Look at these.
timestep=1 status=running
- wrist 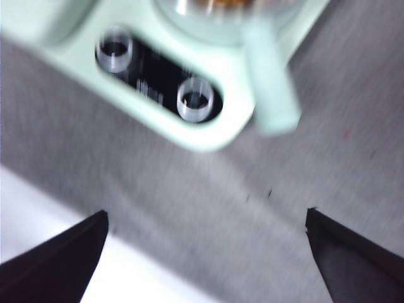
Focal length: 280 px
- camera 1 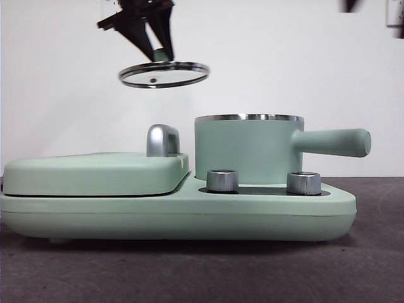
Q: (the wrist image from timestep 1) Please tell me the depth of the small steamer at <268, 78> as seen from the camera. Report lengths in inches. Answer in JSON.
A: {"result_in": 8.2}
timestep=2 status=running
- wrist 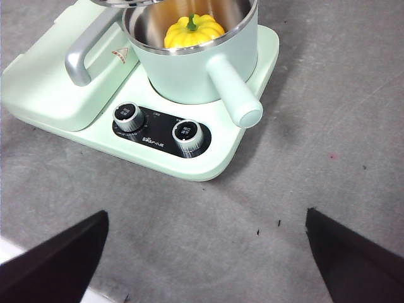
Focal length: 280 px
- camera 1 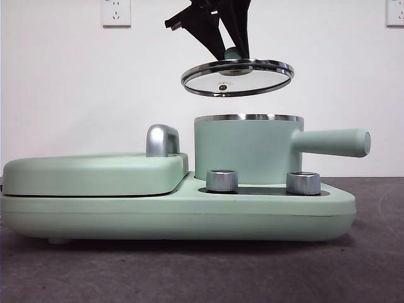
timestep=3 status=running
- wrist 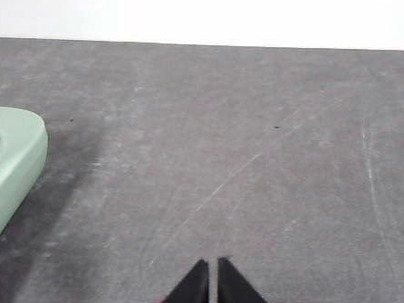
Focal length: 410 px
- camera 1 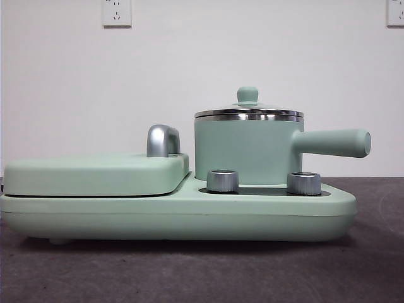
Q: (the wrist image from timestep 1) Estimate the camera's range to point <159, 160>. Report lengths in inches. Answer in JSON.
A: {"result_in": 13.1}
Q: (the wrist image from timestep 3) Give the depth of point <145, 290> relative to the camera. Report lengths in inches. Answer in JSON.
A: {"result_in": 10.2}
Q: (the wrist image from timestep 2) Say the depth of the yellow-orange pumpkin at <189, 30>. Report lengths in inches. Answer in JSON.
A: {"result_in": 14.2}
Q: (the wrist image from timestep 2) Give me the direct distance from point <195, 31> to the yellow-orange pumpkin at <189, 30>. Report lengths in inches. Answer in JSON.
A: {"result_in": 0.3}
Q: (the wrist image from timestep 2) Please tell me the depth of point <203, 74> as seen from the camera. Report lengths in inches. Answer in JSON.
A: {"result_in": 12.5}
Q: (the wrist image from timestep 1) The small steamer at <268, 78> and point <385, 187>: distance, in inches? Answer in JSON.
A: {"result_in": 8.7}
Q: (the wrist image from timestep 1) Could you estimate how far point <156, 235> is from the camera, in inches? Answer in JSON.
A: {"result_in": 13.2}
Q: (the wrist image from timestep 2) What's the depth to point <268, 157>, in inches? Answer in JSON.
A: {"result_in": 14.5}
